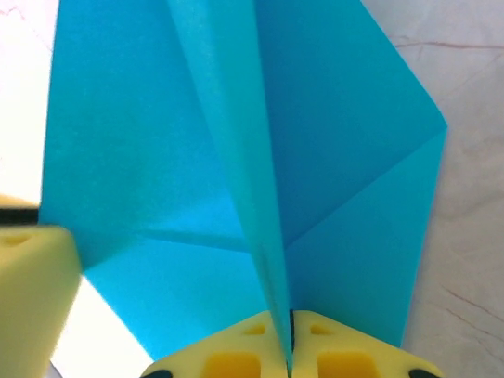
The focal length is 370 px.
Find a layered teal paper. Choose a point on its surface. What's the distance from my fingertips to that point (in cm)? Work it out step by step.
Where the fingertips would meet: at (289, 330), depth ≈ 9.3 cm
Layered teal paper: at (181, 168), depth ≈ 9.0 cm
Ahead = object depth - fingertip depth = 9.0 - 9.3 = -0.3 cm
Right of the fingertips ≈ -2.7 cm
Down from the fingertips ≈ -4.1 cm
Total distance = √(ahead² + right² + down²) = √((-0.3)² + (-2.7)² + (-4.1)²) = 4.9 cm
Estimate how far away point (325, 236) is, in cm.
8.5
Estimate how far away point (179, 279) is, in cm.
10.0
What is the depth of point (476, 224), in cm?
7.0
